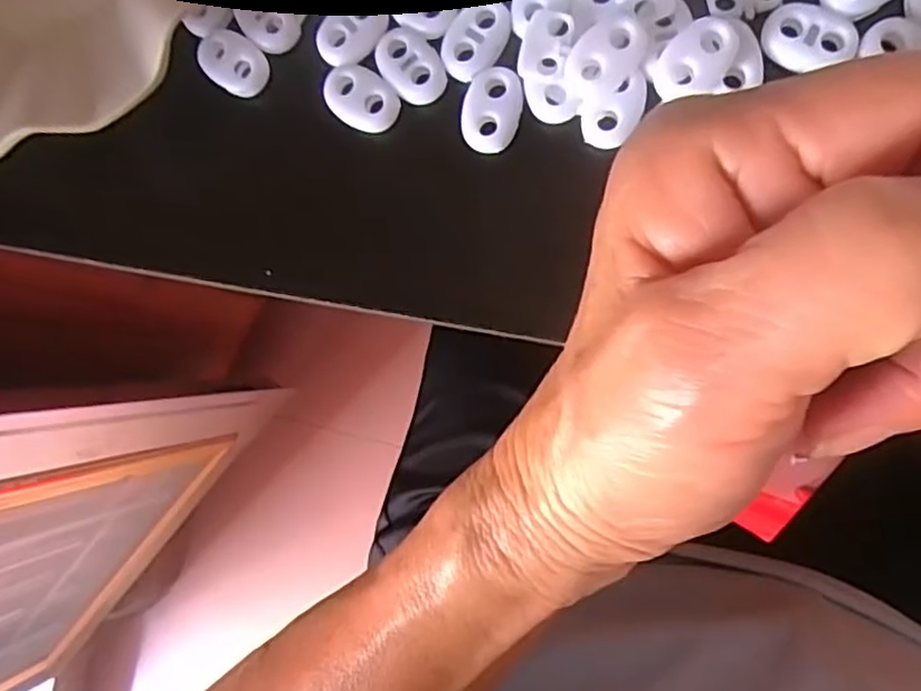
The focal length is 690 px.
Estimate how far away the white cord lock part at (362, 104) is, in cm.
19.4
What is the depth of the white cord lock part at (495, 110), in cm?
18.6
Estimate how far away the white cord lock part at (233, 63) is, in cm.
20.2
